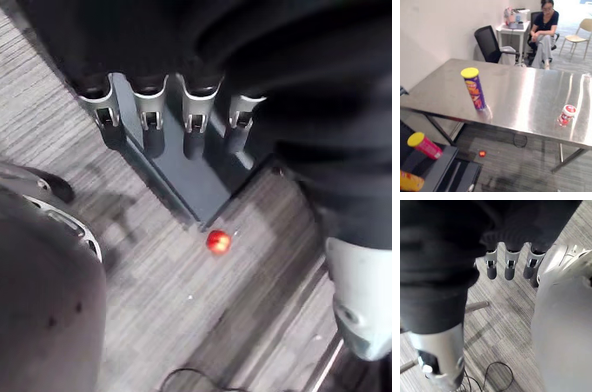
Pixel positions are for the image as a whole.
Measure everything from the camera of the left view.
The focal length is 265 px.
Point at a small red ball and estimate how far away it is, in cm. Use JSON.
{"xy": [219, 242], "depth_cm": 65.6}
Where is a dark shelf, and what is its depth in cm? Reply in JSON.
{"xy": [193, 188], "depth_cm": 51.5}
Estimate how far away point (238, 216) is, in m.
0.74
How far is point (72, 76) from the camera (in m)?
0.09
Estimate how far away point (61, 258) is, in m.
0.17
